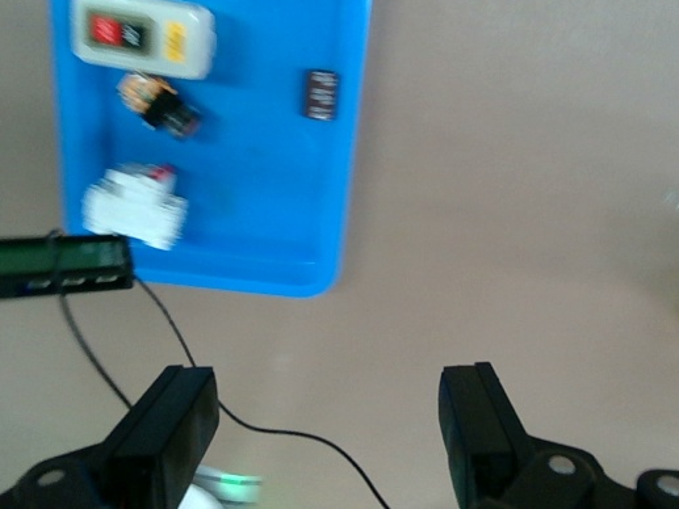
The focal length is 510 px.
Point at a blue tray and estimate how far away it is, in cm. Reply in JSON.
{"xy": [265, 171], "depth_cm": 50.2}
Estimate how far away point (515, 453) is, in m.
0.131
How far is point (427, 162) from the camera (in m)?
0.500
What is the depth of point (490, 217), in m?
0.522
